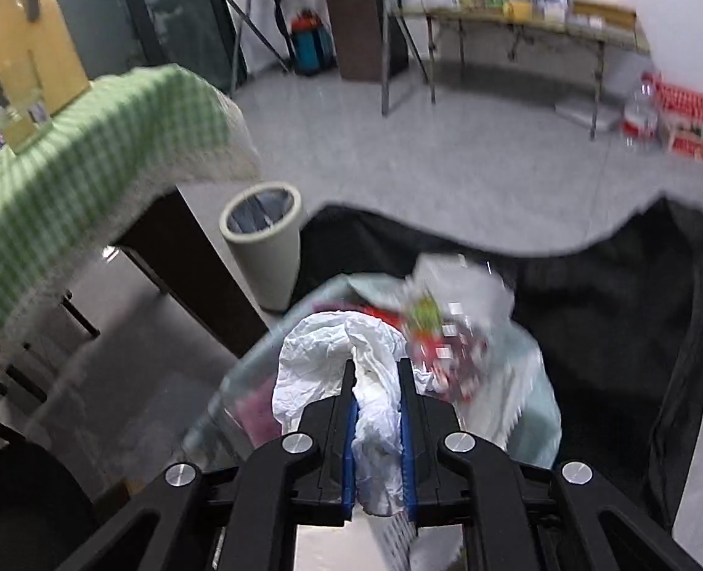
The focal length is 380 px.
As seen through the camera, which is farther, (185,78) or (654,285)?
(185,78)

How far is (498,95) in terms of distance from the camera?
5.453ft

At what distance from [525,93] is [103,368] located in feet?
7.213

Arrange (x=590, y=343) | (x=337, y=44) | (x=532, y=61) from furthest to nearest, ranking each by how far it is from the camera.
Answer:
1. (x=337, y=44)
2. (x=532, y=61)
3. (x=590, y=343)

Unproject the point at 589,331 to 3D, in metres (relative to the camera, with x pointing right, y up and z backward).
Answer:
(0.210, -0.043, -0.289)

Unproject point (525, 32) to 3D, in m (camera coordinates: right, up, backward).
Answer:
(0.844, 1.259, -1.438)

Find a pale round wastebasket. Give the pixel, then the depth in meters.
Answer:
(265, 239), 0.813 meters

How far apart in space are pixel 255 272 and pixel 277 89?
1.892 metres

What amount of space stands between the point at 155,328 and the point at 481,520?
4.002 feet

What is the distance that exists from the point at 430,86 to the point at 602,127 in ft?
2.987

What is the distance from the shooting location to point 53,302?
0.273 meters

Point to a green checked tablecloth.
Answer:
(44, 210)

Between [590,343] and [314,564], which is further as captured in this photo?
[590,343]

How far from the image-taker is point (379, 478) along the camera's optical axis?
10.0 centimetres

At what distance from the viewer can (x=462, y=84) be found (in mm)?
1801

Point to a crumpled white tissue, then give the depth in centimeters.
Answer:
(320, 358), 14.1 centimeters

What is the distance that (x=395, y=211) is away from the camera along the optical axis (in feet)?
3.994

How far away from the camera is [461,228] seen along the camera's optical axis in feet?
3.652

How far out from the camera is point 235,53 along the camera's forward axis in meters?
2.279

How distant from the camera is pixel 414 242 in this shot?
1.406 ft
